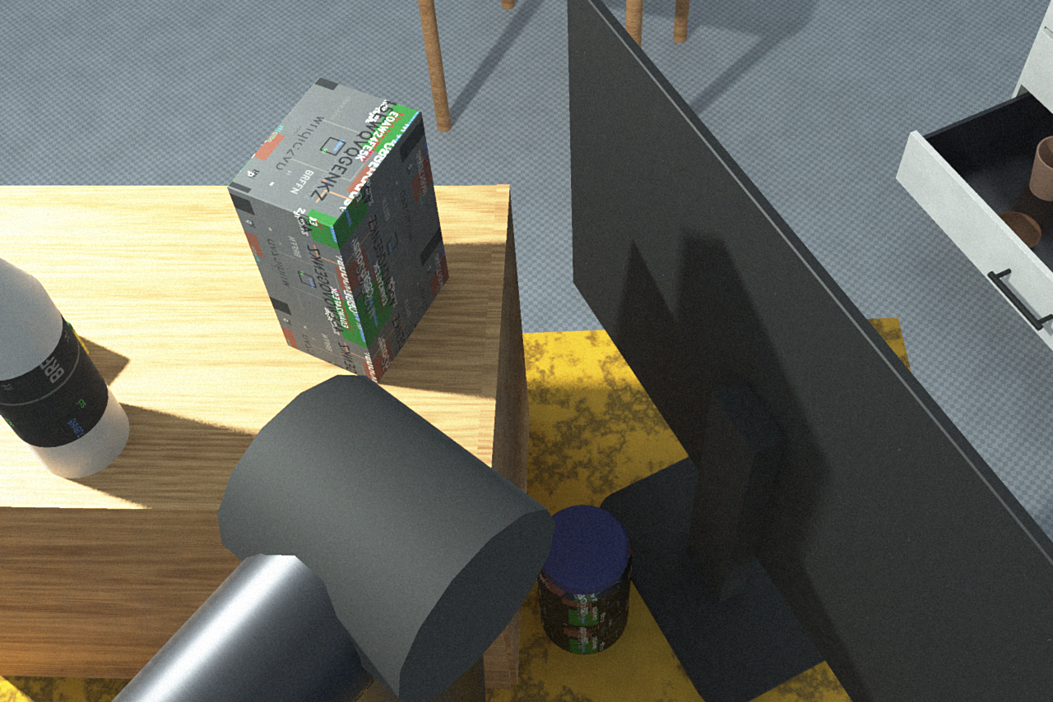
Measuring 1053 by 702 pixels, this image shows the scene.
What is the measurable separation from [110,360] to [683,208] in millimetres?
401

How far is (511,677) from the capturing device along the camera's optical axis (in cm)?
97.2

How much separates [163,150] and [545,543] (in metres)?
2.014

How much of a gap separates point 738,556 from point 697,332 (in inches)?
7.72

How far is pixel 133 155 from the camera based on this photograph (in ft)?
7.579

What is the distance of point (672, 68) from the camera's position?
2377 millimetres

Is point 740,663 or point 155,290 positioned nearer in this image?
point 155,290

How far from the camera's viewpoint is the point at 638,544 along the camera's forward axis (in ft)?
3.426

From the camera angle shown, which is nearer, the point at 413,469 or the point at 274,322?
the point at 413,469

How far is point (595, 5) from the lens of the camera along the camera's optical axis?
0.798m

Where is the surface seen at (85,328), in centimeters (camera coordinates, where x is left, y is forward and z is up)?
(30.3, 79.9, 1.6)

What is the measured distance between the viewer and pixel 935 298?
6.653 feet

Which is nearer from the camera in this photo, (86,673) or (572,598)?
(572,598)

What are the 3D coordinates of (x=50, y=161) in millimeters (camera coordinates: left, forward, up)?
(946, 2312, 377)

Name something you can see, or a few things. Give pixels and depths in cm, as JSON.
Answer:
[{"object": "monitor", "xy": [783, 431], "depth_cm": 79.5}]

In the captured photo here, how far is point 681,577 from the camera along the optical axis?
1025mm

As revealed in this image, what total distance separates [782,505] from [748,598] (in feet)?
0.622

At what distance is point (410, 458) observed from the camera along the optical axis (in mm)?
469
